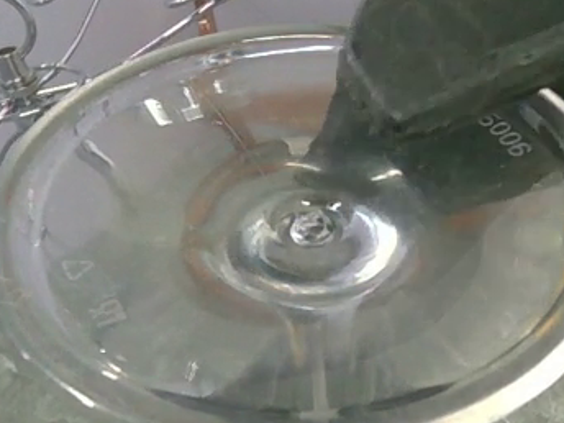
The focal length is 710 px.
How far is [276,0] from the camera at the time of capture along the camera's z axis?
0.830 meters

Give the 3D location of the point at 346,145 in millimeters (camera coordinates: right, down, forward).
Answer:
(9, -9, 98)

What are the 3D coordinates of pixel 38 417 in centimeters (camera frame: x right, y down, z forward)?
(-20.1, 17.2, 60.5)

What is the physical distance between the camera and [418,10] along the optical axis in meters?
0.085

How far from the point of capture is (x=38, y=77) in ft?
1.159

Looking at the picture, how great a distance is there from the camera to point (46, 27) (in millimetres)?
675

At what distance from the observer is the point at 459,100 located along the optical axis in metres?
0.083

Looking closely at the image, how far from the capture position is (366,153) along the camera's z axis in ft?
0.321

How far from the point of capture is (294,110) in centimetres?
10.0

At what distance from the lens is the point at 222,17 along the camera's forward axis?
30.93 inches

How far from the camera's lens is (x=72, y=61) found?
704 millimetres
